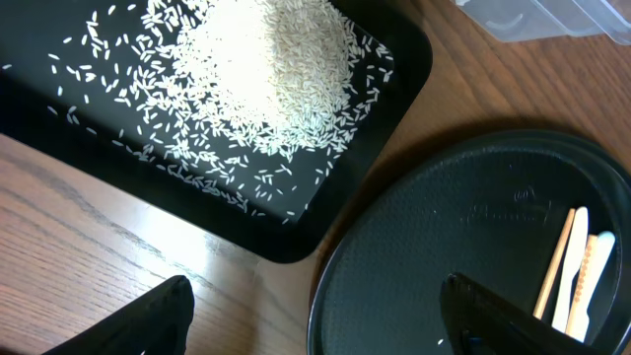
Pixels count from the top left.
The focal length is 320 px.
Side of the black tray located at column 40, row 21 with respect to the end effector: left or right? left
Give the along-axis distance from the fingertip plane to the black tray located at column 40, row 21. 0.153 meters
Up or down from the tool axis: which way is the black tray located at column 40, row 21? up
